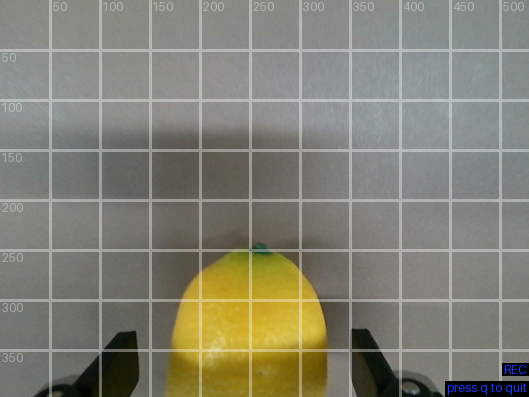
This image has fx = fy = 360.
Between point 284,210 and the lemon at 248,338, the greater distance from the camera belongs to point 284,210.
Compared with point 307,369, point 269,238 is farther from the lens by 4.2 centimeters.
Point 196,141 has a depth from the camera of 15.9 centimeters.
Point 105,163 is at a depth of 16.3 centimeters.
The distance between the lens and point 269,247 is 16.6 centimeters.
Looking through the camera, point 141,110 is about 15.8 centimeters away.
